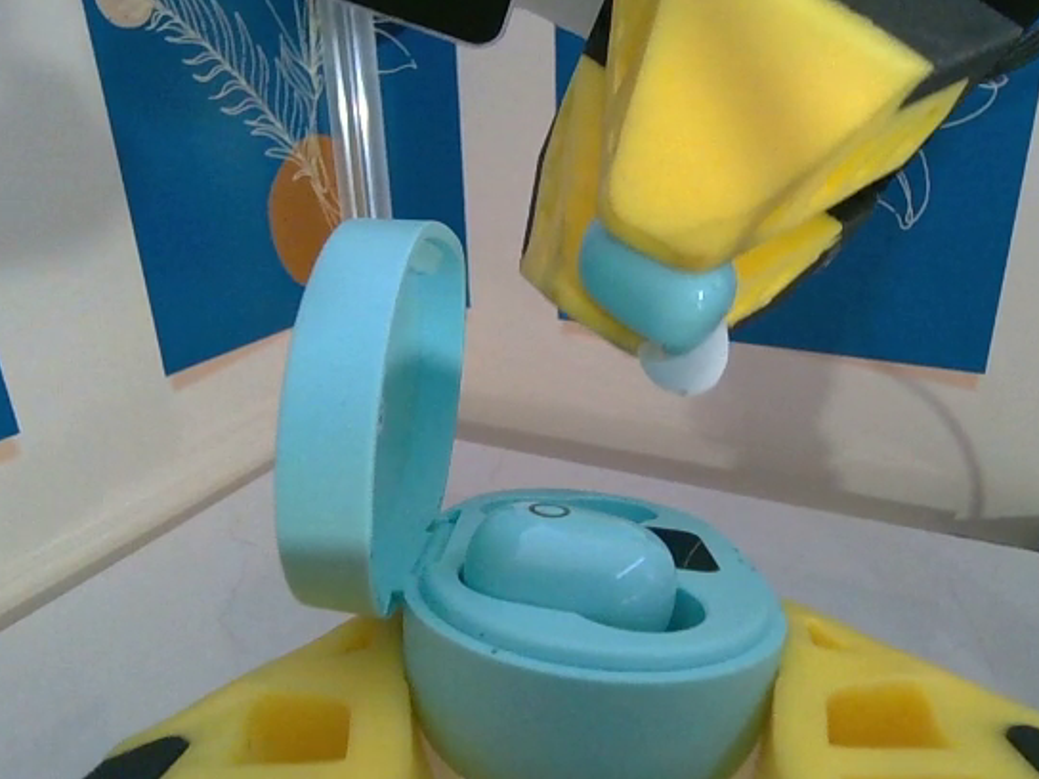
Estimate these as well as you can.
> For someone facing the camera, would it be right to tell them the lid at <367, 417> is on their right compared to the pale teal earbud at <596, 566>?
Yes
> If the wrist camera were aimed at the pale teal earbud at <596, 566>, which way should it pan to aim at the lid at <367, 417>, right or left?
Left
